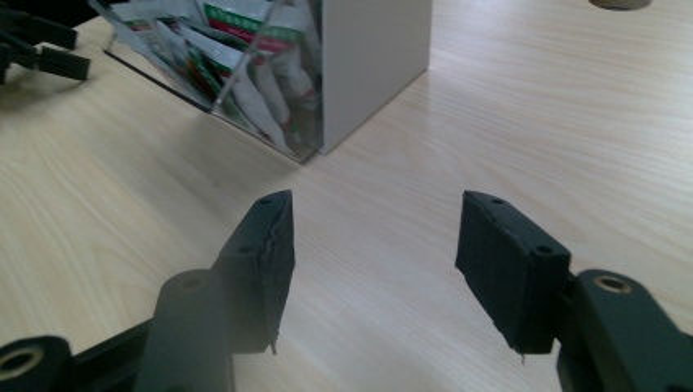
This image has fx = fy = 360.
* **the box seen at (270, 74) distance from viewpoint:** 191 mm.
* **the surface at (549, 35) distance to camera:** 304 mm.
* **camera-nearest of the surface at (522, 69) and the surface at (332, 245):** The surface at (332, 245).
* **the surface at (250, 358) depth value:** 167 mm.
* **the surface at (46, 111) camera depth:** 338 mm.
